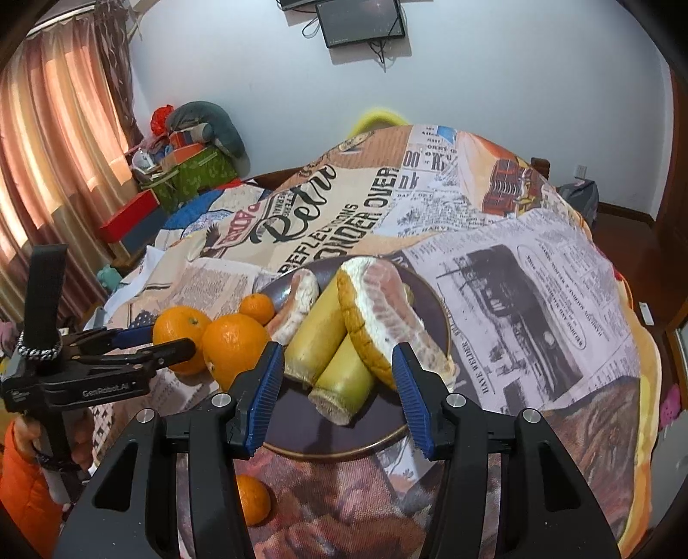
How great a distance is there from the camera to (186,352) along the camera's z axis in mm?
187

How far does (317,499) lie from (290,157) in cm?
169.1

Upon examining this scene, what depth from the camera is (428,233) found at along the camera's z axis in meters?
0.30

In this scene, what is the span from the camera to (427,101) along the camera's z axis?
107.0 cm

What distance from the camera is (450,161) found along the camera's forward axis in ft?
1.53

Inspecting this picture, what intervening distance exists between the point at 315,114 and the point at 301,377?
151.2cm

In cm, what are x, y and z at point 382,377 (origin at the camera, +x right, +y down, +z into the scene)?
(2.7, 5.4, 14.8)

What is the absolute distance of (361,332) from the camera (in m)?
0.15

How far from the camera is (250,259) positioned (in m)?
0.33

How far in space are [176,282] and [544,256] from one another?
0.52m

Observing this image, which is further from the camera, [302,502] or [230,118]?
[230,118]

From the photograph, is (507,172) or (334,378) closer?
(334,378)

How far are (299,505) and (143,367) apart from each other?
0.13 meters

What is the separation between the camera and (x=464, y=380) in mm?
167

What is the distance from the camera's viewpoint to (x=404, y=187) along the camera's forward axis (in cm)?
44.4

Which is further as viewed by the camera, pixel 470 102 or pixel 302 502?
pixel 470 102

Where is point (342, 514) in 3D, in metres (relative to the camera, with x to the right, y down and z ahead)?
(0.004, 0.139, 0.117)

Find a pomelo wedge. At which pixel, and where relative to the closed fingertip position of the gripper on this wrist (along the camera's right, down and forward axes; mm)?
(387,318), offset (30, -17, 29)
